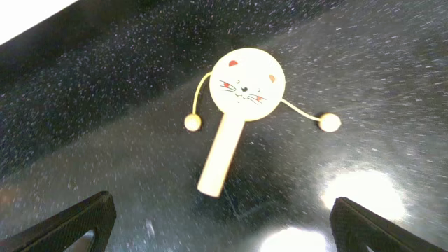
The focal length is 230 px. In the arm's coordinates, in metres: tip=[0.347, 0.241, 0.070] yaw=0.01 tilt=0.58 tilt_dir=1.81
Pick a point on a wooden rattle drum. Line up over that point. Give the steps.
Wooden rattle drum: at (234, 119)
Where the gripper would land: (237, 179)
Gap right in the image: about -0.001 m
Gap up in the image: about 0.040 m
Image right, in the arm's axes = (cos(yaw), sin(yaw)) = (cos(0.01), sin(0.01)) = (1.000, 0.010)
Image up, in the arm's axes = (-sin(yaw), cos(yaw)) = (-0.010, 1.000)
Move = gap right * image right + gap up * image up = -0.001 * (1.000, 0.010) + 0.040 * (-0.010, 1.000) = (-0.001, 0.040) m
New position = tip + move = (0.347, 0.241) + (-0.001, 0.040) = (0.346, 0.281) m
Length of the move = sqrt((-0.001)^2 + 0.040^2) = 0.040 m
Already lined up (within 0.02 m)? 0.040 >= 0.02, so no
